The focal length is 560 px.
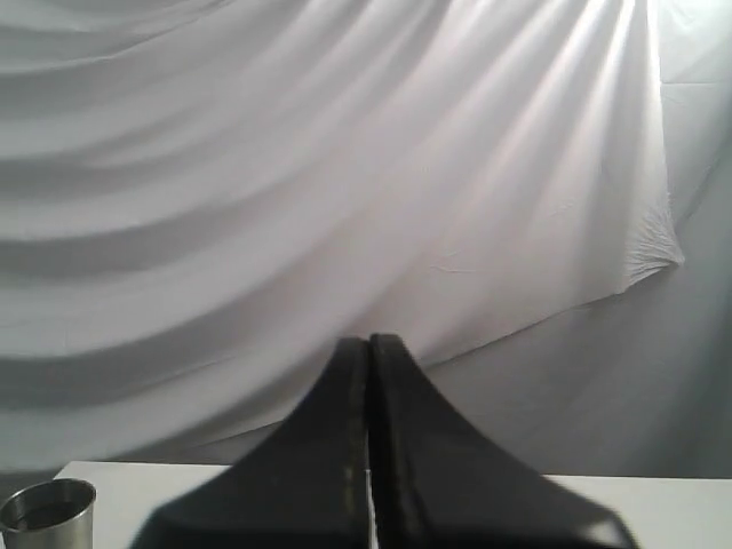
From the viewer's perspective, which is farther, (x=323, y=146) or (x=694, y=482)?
(x=323, y=146)

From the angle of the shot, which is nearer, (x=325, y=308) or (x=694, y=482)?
(x=694, y=482)

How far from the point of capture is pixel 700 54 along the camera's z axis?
4.194 ft

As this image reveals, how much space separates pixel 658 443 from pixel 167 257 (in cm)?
127.5

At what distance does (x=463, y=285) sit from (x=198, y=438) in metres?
0.754

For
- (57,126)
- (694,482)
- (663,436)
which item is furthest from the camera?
(663,436)

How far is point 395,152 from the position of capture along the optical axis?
4.233 ft

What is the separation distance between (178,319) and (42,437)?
0.475 meters

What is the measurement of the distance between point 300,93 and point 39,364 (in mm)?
873

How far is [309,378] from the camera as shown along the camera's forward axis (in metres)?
1.373

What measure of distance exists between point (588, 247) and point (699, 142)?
34.0 centimetres

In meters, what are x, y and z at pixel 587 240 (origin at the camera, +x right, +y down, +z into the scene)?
(0.531, -0.020, 1.347)

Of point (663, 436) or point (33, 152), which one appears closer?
point (33, 152)

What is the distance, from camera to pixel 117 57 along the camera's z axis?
1178 millimetres

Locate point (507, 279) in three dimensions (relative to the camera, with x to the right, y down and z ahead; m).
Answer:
(0.344, 0.073, 1.353)

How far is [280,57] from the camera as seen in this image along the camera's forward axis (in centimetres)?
122.5

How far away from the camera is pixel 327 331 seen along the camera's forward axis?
1348 mm

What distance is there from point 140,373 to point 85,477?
49.2 centimetres

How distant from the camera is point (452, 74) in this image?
4.151ft

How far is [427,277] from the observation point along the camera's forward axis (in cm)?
134.4

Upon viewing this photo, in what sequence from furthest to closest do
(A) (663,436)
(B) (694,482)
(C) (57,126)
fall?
(A) (663,436)
(C) (57,126)
(B) (694,482)

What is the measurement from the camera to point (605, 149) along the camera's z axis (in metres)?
1.310

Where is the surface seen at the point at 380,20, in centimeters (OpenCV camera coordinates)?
(3.6, -50.4, 124.4)
